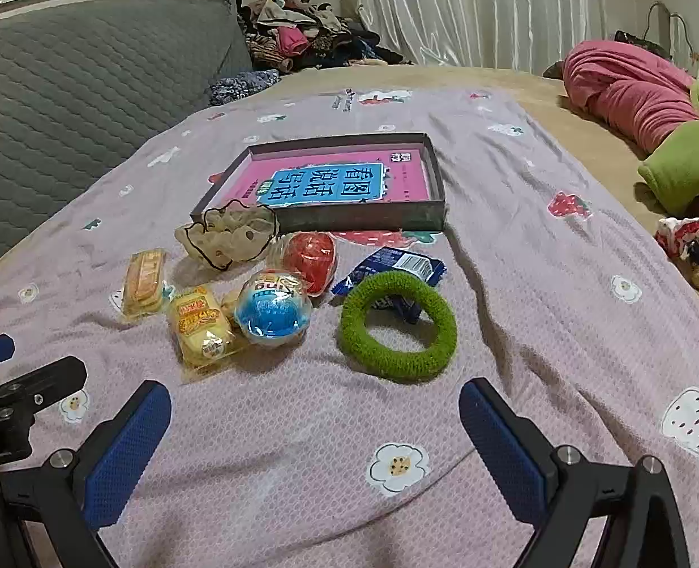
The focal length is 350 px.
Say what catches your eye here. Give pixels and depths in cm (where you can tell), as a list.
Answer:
- blue-capped capsule (271, 309): 22.0 cm
- blue wrapper (393, 264)
- red capsule (311, 254): 27.4 cm
- green ring (395, 327)

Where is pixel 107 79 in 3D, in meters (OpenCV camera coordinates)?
(-0.681, -0.597, 0.691)

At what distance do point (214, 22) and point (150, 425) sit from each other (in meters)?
1.800

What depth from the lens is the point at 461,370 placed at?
0.221m

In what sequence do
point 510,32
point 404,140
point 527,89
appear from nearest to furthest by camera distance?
1. point 404,140
2. point 527,89
3. point 510,32

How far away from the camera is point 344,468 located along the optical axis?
17.7 cm

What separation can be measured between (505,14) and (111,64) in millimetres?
2608

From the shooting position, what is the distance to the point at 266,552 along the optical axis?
13.9cm

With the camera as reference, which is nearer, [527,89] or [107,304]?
[107,304]

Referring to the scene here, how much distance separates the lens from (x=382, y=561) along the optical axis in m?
0.135

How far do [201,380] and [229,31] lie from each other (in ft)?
5.800

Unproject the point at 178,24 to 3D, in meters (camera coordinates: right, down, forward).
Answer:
(-0.659, -1.053, 0.978)

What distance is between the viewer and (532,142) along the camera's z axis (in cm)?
53.2

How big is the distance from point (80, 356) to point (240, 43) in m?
1.828

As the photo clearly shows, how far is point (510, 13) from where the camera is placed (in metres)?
1.820

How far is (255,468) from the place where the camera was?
0.177 metres

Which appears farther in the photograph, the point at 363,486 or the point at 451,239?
the point at 451,239

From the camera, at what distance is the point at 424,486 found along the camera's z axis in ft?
0.545
